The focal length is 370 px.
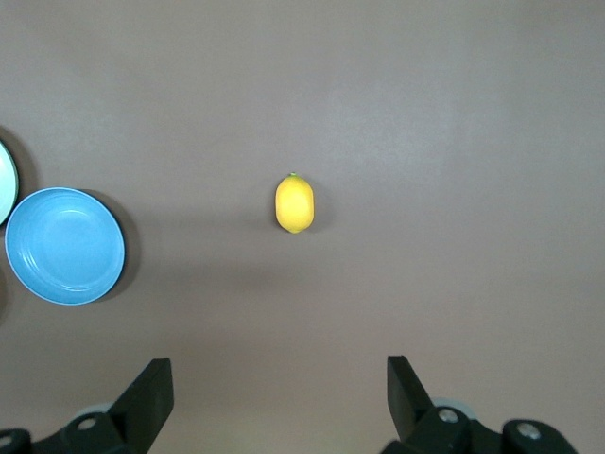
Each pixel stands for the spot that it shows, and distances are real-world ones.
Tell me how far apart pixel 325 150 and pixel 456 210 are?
23.5cm

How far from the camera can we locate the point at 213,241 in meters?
0.616

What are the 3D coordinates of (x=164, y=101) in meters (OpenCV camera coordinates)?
(-0.226, -0.204, 0.584)

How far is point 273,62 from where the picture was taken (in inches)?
22.49

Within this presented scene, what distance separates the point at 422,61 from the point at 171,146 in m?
0.419

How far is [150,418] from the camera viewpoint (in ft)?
0.418

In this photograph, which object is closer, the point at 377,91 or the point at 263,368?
the point at 377,91

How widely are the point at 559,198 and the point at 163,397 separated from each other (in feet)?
2.165

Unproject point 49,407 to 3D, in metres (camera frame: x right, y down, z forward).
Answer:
(-0.472, 0.331, 0.671)

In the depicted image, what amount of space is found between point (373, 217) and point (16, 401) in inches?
28.83

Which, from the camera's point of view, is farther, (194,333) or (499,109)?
(194,333)

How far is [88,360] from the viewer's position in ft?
2.149

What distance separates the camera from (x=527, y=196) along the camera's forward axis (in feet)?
1.938

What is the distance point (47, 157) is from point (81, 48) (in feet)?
0.605

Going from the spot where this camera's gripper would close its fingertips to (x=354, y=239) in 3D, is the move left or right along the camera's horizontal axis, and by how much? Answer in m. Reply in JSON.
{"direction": "right", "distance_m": 0.093}

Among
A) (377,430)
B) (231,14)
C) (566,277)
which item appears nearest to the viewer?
(231,14)

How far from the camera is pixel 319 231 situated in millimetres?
609

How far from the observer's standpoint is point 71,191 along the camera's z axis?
58.8cm

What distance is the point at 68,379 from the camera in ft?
2.172

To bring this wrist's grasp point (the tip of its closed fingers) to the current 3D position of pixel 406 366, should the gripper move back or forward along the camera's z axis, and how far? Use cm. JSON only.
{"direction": "back", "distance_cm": 2.7}

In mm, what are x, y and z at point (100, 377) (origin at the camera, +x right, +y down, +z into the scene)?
(-371, 272, 660)

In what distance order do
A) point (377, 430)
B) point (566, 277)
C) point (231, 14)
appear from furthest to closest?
point (377, 430)
point (566, 277)
point (231, 14)

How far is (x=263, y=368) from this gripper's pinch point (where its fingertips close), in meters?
0.523

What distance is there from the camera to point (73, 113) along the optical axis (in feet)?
1.937

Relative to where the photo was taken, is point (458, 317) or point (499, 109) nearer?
point (499, 109)

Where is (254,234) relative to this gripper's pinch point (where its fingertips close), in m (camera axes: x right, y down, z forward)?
(-0.073, -0.050, 0.449)

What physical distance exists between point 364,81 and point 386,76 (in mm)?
35
